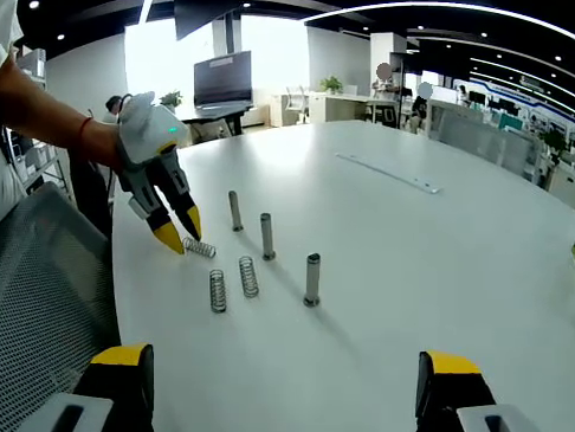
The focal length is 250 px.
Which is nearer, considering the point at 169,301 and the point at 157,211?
the point at 169,301

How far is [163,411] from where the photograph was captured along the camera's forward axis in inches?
5.29

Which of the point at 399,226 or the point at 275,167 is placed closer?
the point at 399,226

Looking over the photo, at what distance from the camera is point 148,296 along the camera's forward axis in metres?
0.24

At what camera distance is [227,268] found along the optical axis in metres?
0.29

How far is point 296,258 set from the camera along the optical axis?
0.30m

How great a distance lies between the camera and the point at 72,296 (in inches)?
7.93

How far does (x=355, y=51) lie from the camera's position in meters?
5.00

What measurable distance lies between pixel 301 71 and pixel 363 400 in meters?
5.47

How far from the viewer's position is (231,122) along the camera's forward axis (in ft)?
3.57

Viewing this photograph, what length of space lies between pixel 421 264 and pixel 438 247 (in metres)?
0.05

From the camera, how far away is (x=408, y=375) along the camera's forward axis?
0.16 meters

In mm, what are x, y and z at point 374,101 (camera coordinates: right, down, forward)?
(1372, -1821, 3504)

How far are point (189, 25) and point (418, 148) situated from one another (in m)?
1.11

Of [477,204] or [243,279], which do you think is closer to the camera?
[243,279]

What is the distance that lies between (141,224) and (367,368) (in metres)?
0.40

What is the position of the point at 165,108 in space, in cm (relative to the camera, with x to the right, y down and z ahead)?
(-13.6, -12.4, 24.1)

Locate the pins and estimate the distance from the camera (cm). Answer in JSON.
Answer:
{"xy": [269, 234], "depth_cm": 28.4}
